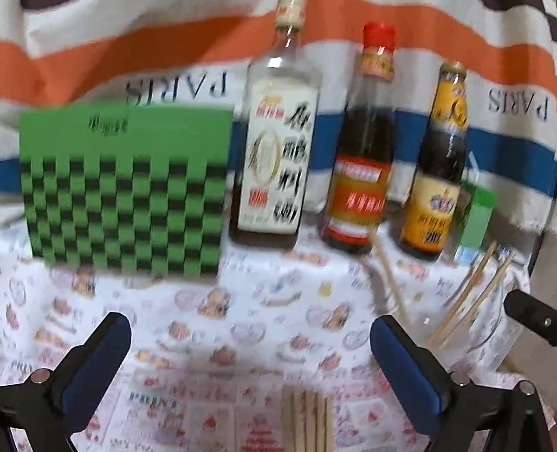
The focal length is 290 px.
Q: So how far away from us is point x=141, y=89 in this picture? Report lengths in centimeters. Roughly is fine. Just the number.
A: 28
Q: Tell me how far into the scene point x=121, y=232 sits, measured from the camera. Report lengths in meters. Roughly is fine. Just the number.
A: 0.19
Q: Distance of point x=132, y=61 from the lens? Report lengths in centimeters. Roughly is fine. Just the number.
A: 24
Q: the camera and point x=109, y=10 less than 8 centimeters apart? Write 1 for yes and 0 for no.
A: 0
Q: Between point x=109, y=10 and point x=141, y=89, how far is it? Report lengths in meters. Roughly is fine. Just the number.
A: 0.11
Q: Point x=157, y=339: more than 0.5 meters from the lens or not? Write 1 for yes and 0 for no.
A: 0
